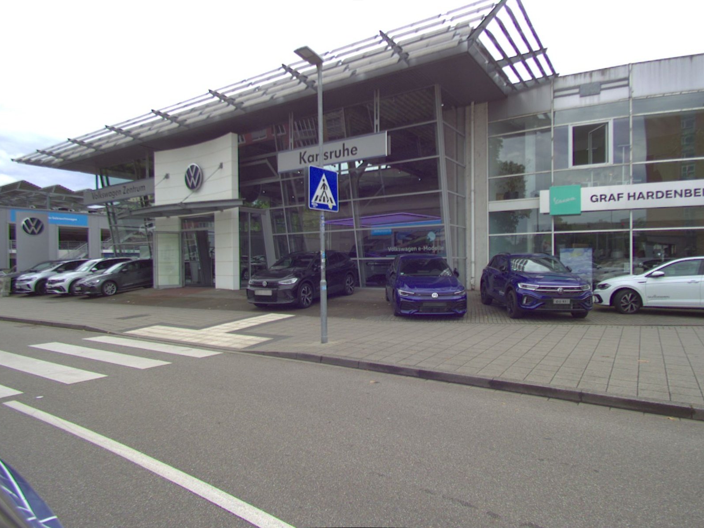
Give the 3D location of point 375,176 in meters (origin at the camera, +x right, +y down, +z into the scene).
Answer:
(1.72, -6.24, 32.21)

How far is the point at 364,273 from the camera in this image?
56.8 ft

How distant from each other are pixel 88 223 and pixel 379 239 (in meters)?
34.2

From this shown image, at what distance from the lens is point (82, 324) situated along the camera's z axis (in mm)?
11585

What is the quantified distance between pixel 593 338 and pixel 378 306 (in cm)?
604

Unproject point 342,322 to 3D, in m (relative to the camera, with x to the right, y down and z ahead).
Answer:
(-0.22, 1.34, 10.45)

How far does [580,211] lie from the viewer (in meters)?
13.7

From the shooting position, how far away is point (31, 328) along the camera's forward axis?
477 inches

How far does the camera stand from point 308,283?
13300mm

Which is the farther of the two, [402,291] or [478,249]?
[478,249]

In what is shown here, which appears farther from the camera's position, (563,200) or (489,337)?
(563,200)

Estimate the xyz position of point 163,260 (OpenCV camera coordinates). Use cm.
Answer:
(-847, -16, 1997)

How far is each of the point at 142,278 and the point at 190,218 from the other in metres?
3.96

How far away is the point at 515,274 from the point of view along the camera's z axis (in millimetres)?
10651

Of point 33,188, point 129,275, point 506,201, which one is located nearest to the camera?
point 506,201

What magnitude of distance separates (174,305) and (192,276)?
24.8 ft

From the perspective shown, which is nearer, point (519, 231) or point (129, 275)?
point (519, 231)

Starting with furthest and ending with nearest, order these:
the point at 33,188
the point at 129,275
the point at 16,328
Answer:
the point at 33,188
the point at 129,275
the point at 16,328

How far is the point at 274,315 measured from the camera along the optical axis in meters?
12.0

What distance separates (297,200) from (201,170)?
438 cm

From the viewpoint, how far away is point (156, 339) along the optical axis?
31.0 ft

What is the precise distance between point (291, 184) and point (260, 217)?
2322 millimetres

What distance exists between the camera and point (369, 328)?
939 centimetres
